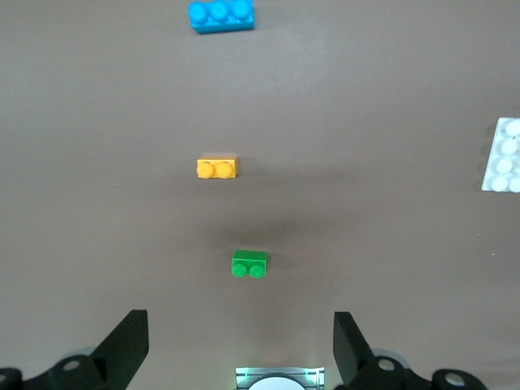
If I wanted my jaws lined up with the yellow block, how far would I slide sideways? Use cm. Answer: left: 7.7
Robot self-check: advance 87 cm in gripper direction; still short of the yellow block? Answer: No.
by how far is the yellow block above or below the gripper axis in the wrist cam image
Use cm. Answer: up: 8.3
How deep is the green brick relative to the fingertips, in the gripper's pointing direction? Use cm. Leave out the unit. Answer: 40.4
